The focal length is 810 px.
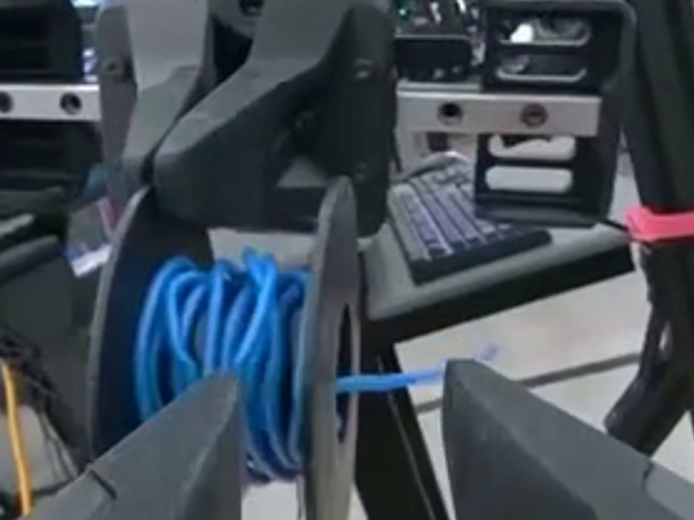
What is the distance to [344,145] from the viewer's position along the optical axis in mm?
192

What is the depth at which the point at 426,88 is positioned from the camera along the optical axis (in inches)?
8.15

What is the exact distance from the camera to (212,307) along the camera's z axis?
0.14 m

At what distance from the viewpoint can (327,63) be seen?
18.3 cm

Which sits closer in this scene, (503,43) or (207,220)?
(207,220)

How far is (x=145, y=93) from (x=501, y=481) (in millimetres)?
120

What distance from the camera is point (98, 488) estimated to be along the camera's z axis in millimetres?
67

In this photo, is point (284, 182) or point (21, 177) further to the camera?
point (21, 177)

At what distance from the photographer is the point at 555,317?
285.9cm

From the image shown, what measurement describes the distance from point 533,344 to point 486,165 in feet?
8.47

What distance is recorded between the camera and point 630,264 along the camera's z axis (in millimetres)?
888

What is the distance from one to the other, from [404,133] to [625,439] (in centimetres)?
31.3

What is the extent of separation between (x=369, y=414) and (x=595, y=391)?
5.067ft

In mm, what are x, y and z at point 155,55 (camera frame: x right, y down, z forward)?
(-46, -48, 188)

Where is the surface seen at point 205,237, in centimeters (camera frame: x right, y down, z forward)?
(-2.8, -0.4, 15.8)

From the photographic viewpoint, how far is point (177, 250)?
14.8cm

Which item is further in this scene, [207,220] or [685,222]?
[685,222]
